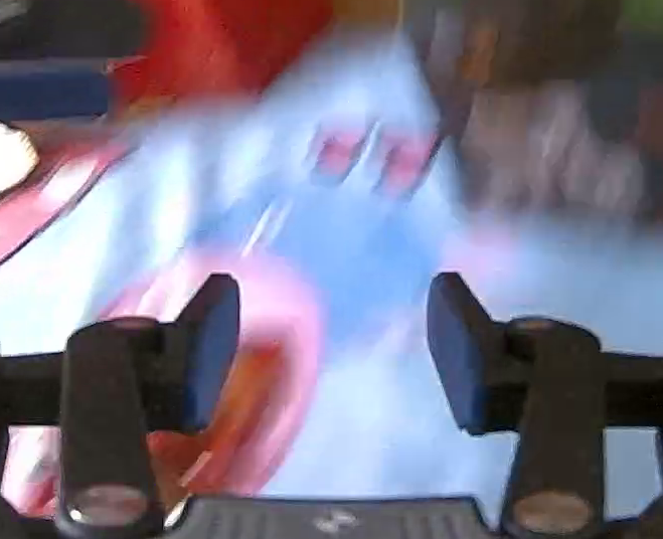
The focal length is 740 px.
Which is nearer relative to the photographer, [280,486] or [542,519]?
[542,519]

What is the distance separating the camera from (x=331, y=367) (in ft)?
0.77

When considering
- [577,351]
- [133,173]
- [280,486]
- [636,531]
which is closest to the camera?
[636,531]

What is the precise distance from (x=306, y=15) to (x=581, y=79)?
0.985 ft

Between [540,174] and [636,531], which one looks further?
[540,174]

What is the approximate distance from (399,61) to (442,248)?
0.16 metres

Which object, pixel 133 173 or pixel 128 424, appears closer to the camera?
pixel 128 424

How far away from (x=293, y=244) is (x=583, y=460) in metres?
0.23

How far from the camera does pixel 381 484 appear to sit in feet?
0.64

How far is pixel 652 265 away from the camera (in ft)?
0.69

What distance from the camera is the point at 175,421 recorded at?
94 millimetres

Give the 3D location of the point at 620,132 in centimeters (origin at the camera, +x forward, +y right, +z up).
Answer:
(19.6, 8.1, 3.6)

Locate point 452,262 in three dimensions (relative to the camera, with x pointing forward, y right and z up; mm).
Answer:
(248, 40, 2)

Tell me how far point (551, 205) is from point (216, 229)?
0.15 meters

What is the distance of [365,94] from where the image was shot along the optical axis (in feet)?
1.19

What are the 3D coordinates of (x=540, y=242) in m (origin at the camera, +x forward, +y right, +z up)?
(0.237, 0.067, 0.007)

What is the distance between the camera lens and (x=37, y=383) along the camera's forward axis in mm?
87

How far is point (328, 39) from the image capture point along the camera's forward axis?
17.14 inches

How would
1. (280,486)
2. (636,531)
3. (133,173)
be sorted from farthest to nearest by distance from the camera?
1. (133,173)
2. (280,486)
3. (636,531)

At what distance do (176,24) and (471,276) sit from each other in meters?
0.26

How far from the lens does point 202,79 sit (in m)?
0.43

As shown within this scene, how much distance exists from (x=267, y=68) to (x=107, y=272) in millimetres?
176

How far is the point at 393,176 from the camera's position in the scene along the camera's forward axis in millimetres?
299
